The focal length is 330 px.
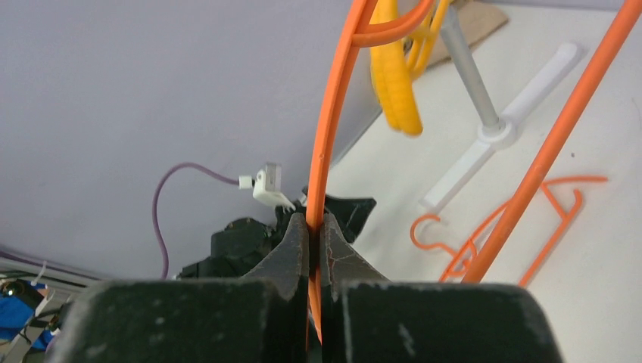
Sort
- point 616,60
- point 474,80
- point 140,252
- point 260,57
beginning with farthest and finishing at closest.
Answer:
point 140,252
point 260,57
point 616,60
point 474,80

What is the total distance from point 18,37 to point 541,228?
0.811 m

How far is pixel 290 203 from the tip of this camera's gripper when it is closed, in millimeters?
312

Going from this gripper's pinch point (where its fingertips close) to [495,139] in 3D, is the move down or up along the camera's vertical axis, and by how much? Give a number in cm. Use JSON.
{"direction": "up", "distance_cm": 8.8}

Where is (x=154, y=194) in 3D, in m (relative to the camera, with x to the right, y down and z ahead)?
(-0.353, 0.026, 0.695)

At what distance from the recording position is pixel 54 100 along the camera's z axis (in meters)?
0.540

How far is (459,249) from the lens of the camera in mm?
510

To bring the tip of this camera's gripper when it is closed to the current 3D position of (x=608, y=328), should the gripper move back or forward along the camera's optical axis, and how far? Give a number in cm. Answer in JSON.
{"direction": "forward", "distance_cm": 22.1}

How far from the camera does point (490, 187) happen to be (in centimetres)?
52.8

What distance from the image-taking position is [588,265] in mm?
407

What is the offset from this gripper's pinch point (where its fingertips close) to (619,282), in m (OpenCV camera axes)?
(0.355, 0.101, 0.233)

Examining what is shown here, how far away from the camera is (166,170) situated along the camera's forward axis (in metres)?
0.684

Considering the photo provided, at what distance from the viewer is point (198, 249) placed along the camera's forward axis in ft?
2.651

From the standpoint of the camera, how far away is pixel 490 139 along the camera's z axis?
539 millimetres

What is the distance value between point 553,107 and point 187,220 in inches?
29.69

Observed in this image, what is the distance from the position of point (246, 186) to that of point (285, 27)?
373 mm

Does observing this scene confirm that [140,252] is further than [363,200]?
Yes

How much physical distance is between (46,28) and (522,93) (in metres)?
0.763

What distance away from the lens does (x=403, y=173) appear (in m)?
0.648

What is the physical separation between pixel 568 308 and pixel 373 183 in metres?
0.378

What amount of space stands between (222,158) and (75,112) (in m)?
0.275

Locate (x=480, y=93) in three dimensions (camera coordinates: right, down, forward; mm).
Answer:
(235, -130, 474)

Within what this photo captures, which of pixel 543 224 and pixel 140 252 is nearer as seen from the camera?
pixel 543 224

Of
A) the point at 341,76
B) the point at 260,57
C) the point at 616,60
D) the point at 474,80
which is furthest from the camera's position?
the point at 260,57

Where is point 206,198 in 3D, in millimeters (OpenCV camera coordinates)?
(-261, 37, 756)

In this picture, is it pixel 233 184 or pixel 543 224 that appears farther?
pixel 233 184

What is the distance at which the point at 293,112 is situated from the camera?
75.6cm
